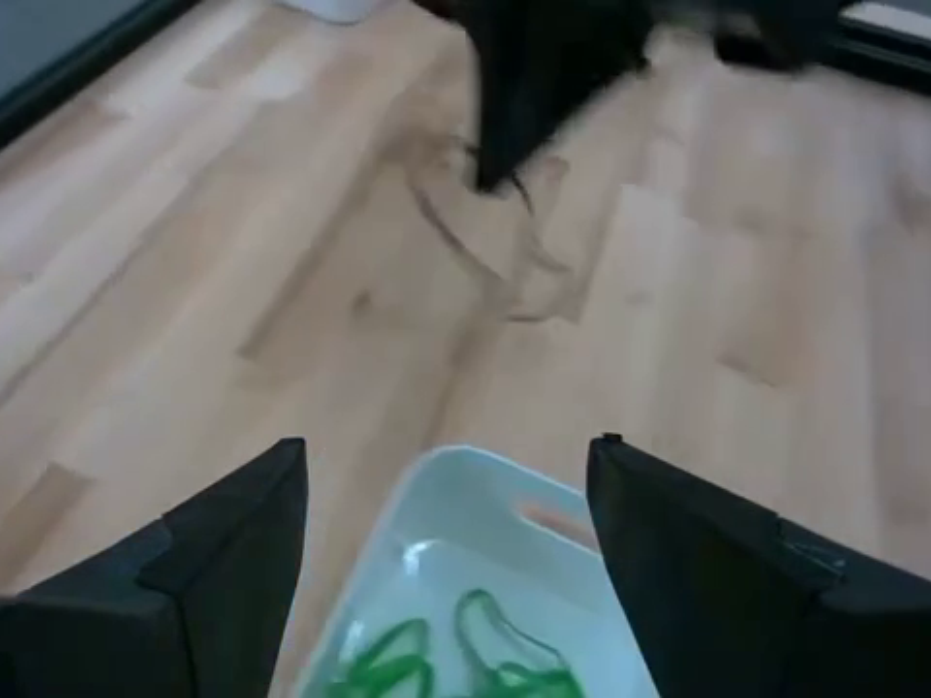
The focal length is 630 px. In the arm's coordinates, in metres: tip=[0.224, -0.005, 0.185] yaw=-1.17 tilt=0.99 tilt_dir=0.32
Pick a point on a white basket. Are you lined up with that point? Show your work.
White basket: at (454, 539)
Spot straight below the gripper: (358, 672)
Error right in the image ≈ 0.043 m
Error up in the image ≈ 0.058 m
Image right, in the arm's axes = (cos(yaw), sin(yaw)) = (cos(-1.17), sin(-1.17)) = (0.390, -0.921)
Image up, in the arm's axes = (-sin(yaw), cos(yaw)) = (0.921, 0.390)
Move = error right × image right + error up × image up = 0.043 × (0.390, -0.921) + 0.058 × (0.921, 0.390) = (0.070, -0.017) m
New position = tip + move = (0.224, -0.005) + (0.070, -0.017) = (0.294, -0.022) m
Length of the move = √(0.070² + (-0.017)²) = 0.072 m
Lined up (within 0.02 m)? 0.072 ≥ 0.02, so no
